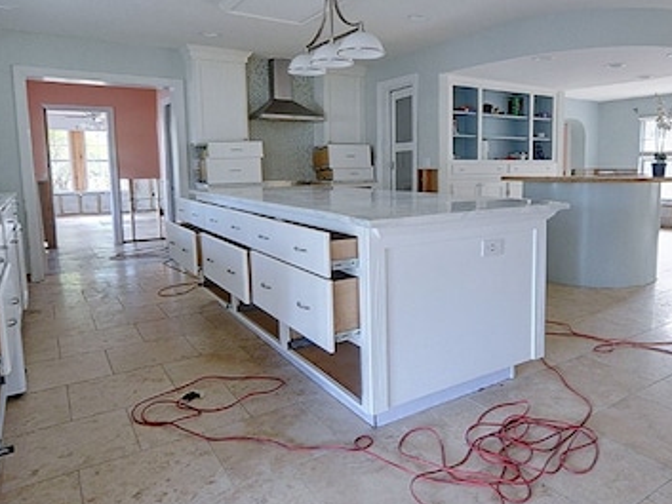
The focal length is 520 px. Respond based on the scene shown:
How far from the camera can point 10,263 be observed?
280 centimetres

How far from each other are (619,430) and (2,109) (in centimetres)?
554

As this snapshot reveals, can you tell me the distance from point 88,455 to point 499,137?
5314mm

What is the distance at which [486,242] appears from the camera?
86.0 inches

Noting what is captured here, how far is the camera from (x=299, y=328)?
7.50 feet

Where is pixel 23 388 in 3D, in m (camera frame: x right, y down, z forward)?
(-1.40, 0.62, 2.68)

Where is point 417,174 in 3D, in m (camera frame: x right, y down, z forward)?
(0.96, -0.90, 5.78)

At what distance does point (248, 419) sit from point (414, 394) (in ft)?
2.34

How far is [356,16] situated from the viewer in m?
4.15

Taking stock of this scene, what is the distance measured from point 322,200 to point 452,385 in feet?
3.75

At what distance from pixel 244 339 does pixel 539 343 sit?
1779 mm

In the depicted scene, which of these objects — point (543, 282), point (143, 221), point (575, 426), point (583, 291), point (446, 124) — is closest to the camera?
point (575, 426)

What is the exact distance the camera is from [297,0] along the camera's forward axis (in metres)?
3.54

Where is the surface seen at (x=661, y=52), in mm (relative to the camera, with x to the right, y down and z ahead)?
(2698, -1657, 3835)

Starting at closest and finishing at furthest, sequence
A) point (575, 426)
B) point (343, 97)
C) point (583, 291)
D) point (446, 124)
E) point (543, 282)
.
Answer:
point (575, 426)
point (543, 282)
point (583, 291)
point (446, 124)
point (343, 97)

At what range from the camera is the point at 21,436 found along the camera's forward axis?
2300 millimetres

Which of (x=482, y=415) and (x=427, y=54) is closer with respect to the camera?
(x=482, y=415)

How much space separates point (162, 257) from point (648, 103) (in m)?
7.94

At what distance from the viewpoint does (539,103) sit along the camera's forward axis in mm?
6170

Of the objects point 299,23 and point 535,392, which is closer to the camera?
point 535,392

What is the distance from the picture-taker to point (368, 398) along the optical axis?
2082 mm

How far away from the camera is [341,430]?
7.12 feet

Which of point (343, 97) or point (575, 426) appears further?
point (343, 97)
